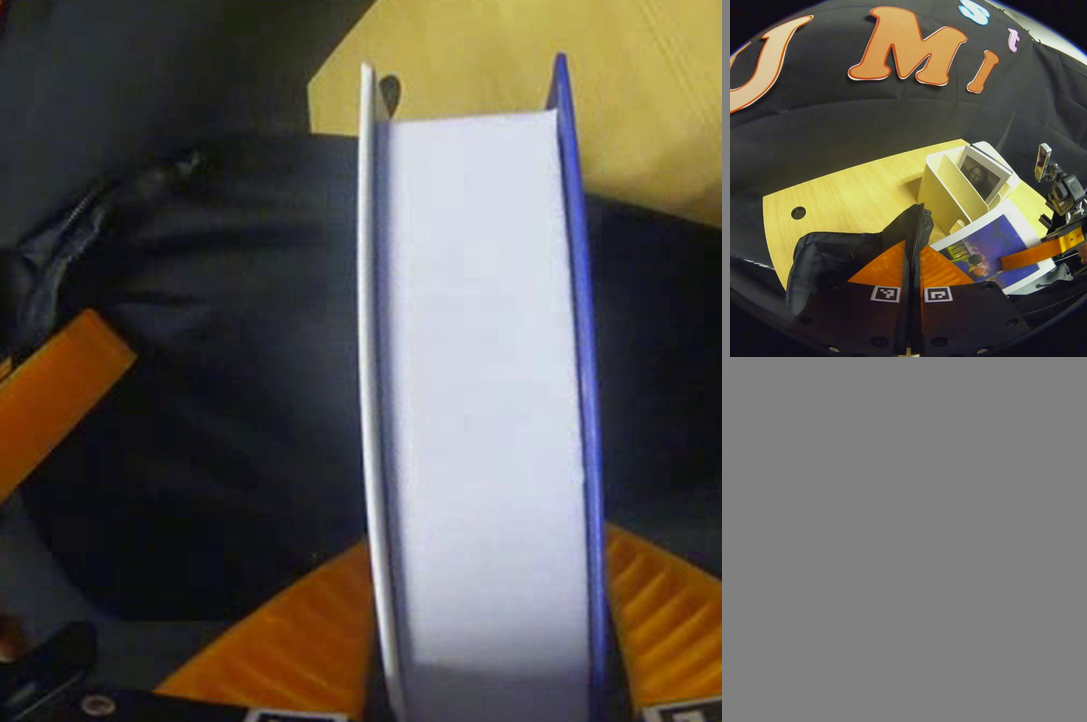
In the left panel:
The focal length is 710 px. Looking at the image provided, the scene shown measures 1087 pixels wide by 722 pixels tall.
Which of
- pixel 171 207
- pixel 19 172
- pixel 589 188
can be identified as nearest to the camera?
pixel 171 207

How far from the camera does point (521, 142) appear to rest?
11.9 cm

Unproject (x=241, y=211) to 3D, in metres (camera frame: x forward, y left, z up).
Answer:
(0.209, 0.038, 0.051)

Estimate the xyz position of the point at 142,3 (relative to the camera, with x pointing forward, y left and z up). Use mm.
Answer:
(558, 226, 374)

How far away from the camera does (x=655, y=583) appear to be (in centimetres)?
11.5

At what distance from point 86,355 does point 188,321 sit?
37 millimetres

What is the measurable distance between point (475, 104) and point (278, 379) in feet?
1.272

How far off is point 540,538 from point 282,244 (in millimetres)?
141

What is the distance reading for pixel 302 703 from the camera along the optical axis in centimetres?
9.1

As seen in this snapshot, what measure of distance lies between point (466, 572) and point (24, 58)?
0.717 meters

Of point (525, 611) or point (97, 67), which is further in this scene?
point (97, 67)

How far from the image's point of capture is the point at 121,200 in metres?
0.194

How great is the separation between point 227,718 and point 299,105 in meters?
0.855

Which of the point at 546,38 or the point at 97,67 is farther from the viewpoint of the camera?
the point at 97,67

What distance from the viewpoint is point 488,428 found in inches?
4.57

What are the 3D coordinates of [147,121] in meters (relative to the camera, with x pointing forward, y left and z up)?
(0.776, 0.273, 0.320)

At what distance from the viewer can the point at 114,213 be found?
0.640ft

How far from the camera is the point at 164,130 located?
0.804 meters

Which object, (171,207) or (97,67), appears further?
(97,67)

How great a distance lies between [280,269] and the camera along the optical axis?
221 millimetres

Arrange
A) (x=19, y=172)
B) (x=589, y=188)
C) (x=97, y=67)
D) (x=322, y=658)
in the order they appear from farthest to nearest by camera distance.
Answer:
(x=19, y=172) → (x=97, y=67) → (x=589, y=188) → (x=322, y=658)

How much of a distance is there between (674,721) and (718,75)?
38.0 cm

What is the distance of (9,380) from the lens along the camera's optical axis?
0.650 feet
